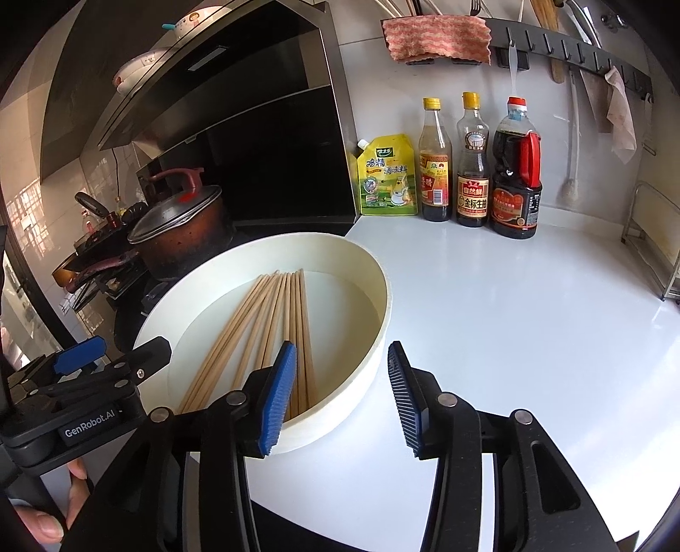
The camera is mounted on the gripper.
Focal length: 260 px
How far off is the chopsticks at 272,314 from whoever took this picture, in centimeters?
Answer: 30.9 cm
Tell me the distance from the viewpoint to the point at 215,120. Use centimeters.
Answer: 50.1 cm
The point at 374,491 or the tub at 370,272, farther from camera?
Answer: The tub at 370,272
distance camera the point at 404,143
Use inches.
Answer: 18.6 in
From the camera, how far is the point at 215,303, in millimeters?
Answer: 354 mm
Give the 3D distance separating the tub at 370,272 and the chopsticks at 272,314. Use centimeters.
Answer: 12.7 cm
